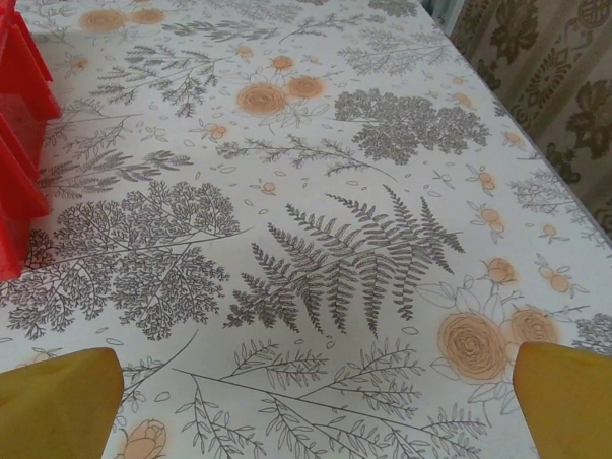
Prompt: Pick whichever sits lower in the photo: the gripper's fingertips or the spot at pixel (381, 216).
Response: The gripper's fingertips are lower in the photo.

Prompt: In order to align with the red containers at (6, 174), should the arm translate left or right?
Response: My answer: left.

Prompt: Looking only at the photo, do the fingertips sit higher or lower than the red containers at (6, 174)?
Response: In the photo, the fingertips appear lower than the red containers at (6, 174).

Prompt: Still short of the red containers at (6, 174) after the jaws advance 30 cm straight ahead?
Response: no

